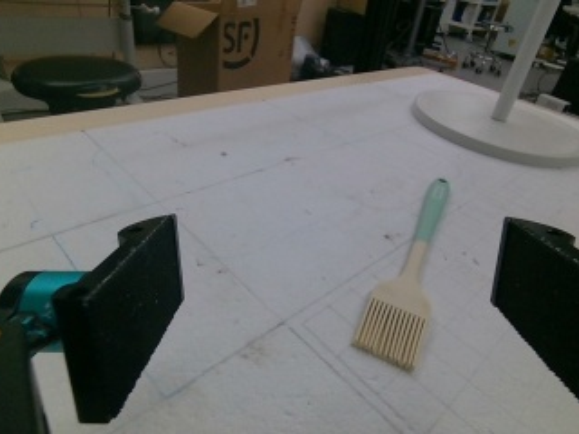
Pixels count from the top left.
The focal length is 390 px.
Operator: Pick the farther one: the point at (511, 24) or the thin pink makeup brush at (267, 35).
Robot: thin pink makeup brush not found
Operator: how far past the point at (549, 190) is the point at (424, 123), depth-wise
Give it in centimeters. Just the number.
Robot: 9.9
Operator: Locate a brush with one point.
Robot: (408, 281)
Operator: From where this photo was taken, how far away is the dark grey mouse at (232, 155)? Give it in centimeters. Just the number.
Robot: not in the image
